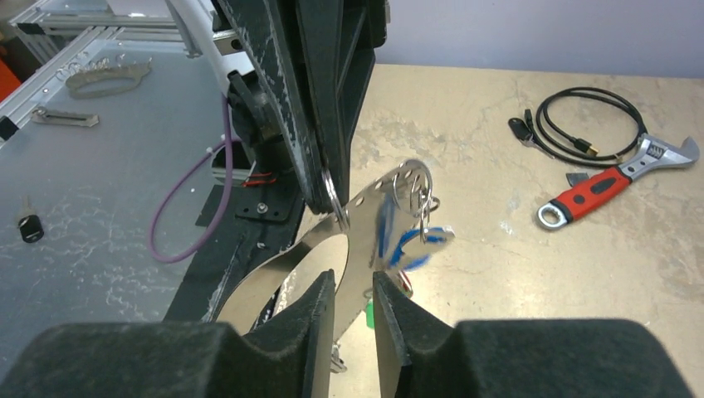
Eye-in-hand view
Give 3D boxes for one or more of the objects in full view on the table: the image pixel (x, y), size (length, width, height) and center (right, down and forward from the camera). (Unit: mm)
1. red adjustable wrench: [592, 193], [239, 54, 19], [331, -24, 444] mm

